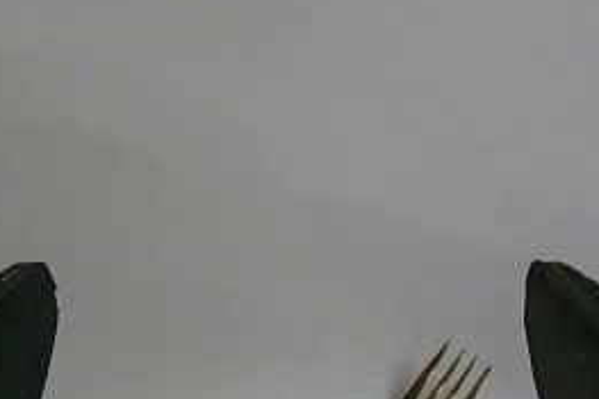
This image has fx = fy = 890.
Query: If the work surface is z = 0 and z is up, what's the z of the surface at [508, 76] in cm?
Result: Relative to the work surface, the height of the surface at [508, 76] is 0.0 cm.
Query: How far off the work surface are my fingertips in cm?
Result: To bring its tips level with the work surface, the hand must descend 17.7 cm.
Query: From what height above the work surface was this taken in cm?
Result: The camera is 31.6 cm above the work surface.
